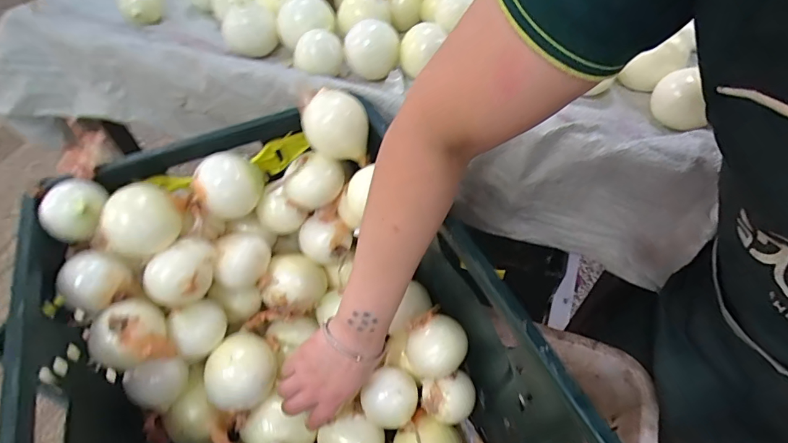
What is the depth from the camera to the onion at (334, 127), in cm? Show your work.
Edge pixels: (335, 89), (335, 159)
Real span across the line of sight ≈ 8.4 cm
Span in the image = 159 − 89 = 70 px
Focal length ≈ 420 px
Distance from the camera = focal length × real span ÷ span in the image = 420 × 8.4 ÷ 70 = 50.4 cm
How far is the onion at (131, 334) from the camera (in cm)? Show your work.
Edge pixels: (87, 348), (166, 323)
Real span across the line of sight ≈ 8.8 cm
Span in the image = √((166 − 87)² + (348 − 323)²) = 83 px
Distance from the camera = focal length × real span ÷ span in the image = 420 × 8.8 ÷ 83 = 44.5 cm
